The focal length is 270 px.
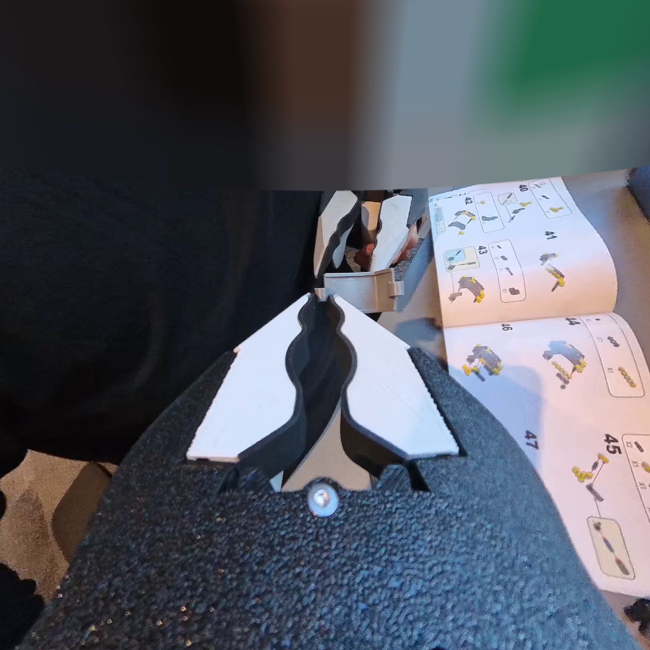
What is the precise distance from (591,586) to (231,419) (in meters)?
0.075

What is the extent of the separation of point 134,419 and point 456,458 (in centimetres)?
25.5

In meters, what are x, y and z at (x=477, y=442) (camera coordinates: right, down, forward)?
(0.037, 0.029, 0.066)

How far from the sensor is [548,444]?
0.654 ft

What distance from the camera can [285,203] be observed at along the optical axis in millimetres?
271

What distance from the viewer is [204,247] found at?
21.2cm

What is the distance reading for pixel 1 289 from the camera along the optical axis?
14.9 centimetres

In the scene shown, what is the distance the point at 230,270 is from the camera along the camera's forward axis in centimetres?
23.5

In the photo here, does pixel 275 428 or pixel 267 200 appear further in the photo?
pixel 267 200

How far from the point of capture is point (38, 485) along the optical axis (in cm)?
147.6

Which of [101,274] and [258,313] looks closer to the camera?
[101,274]

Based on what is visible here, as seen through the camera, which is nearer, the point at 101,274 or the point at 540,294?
the point at 101,274

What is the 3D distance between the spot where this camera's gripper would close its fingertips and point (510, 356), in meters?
0.173

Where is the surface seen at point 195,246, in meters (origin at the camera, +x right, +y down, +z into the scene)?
(-0.098, -0.059, 0.206)

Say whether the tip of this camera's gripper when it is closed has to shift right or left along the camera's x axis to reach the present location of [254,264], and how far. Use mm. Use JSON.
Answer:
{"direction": "left", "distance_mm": 65}

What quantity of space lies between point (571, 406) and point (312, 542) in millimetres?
241

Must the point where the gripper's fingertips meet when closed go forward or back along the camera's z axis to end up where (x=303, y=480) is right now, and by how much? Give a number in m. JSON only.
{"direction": "forward", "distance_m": 0.107}

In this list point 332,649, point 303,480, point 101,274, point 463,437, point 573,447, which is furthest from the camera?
point 303,480

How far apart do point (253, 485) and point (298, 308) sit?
0.244 feet

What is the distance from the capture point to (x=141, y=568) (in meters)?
0.043

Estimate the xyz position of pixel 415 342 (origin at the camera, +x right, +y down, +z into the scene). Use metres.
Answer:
(0.091, 0.018, 0.276)

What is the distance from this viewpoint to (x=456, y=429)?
6.9 cm

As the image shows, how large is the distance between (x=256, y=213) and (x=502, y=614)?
0.866 ft

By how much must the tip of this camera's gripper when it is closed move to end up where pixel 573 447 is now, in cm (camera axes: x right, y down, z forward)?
(17.7, 10.1, 4.1)

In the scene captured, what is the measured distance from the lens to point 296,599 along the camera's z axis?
4.0 cm

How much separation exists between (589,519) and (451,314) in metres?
0.167

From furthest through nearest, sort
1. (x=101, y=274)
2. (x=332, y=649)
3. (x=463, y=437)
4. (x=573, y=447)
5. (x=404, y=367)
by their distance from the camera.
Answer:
(x=573, y=447) → (x=101, y=274) → (x=404, y=367) → (x=463, y=437) → (x=332, y=649)
